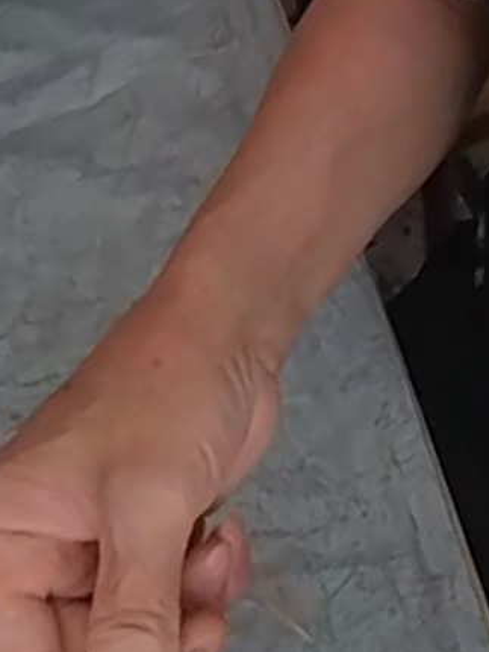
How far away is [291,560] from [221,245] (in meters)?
0.188

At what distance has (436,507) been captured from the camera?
1.358 ft

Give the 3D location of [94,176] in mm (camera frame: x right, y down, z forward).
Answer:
(-86, -89, 533)

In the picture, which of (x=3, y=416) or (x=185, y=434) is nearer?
(x=185, y=434)

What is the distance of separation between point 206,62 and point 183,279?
0.324 meters

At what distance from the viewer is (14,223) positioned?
525 millimetres

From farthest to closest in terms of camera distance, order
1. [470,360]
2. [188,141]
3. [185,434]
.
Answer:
[188,141] → [470,360] → [185,434]

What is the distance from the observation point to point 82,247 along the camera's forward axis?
1.690 ft

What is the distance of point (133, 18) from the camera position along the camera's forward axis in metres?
0.589

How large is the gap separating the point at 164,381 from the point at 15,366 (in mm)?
252

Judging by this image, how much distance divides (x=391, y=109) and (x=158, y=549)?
186 millimetres

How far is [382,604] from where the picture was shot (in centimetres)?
40.5

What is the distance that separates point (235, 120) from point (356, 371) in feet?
0.607

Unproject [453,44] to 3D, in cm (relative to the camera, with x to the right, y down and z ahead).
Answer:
(8.7, -11.7, 36.0)

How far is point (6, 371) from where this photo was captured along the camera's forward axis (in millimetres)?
489

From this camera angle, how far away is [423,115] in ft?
1.144

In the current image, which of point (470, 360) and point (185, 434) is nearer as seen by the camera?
point (185, 434)

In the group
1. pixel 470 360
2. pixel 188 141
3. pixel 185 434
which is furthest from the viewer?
pixel 188 141

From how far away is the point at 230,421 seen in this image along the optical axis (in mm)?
258

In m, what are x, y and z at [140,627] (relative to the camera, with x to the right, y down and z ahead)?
(-0.025, 0.074, 0.237)

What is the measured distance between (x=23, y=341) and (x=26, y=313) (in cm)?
1.5

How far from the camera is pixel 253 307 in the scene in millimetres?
285
